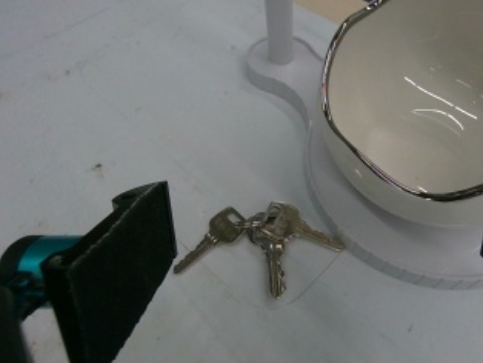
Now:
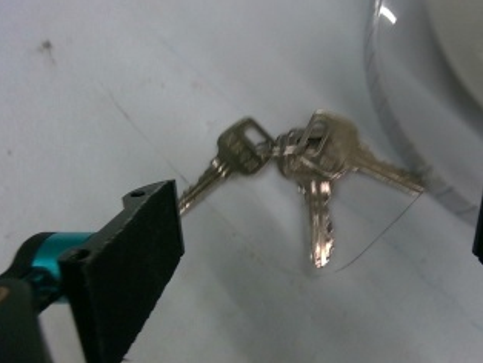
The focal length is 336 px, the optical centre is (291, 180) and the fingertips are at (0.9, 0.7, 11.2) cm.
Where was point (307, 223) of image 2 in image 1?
[267, 271]
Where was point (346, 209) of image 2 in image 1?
[294, 263]
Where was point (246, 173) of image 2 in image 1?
[228, 241]
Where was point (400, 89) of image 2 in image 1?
[323, 186]
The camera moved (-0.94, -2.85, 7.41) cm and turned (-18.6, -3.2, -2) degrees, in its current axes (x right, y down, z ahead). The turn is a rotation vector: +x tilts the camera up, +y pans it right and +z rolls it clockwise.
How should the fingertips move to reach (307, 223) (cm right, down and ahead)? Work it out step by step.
In image 1: (267, 271)
Lens distortion: small
Corrected for the turn = (267, 271) rotated by (18.6, 3.2, 2) degrees = (285, 159)
Shift in y = 159 - 223 = -64 px
Pixels from centre = 159 - 180 = -21 px
Depth = (focal length * move down - pixels from centre * move ahead) / shift = (336 * (-2.85) - (-21) * 7.41) / (-64) = (-957.6 - (-155.61)) / (-64) = -801.99 / (-64) = 12.5 cm
Right of the camera = (x - centre x) * depth / focal length = (307 - 291) * 12.5 / 336 = 0.6 cm
Down from the camera = (y - centre y) * depth / focal length = (223 - 180) * 12.5 / 336 = 1.6 cm
From the fingertips = (right, down, depth) - fingertips = (0.6, 1.6, 12.5) - (0.9, 0.7, 11.2) = (-0.3, 0.9, 1.3) cm
Is that point where the fingertips would close? maybe
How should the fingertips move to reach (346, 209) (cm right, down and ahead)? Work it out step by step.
In image 1: (294, 263)
Lens distortion: small
Corrected for the turn = (294, 263) rotated by (18.6, 3.2, 2) degrees = (312, 153)
Shift in y = 153 - 209 = -56 px
Pixels from centre = 153 - 180 = -27 px
Depth = (focal length * move down - pixels from centre * move ahead) / shift = (336 * (-2.85) - (-27) * 7.41) / (-56) = (-957.6 - (-200.07)) / (-56) = -757.53 / (-56) = 13.5 cm
Right of the camera = (x - centre x) * depth / focal length = (346 - 291) * 13.5 / 336 = 2.2 cm
Down from the camera = (y - centre y) * depth / focal length = (209 - 180) * 13.5 / 336 = 1.2 cm
From the fingertips = (right, down, depth) - fingertips = (2.2, 1.2, 13.5) - (0.9, 0.7, 11.2) = (1.3, 0.5, 2.3) cm
Is that point where the fingertips would close? no
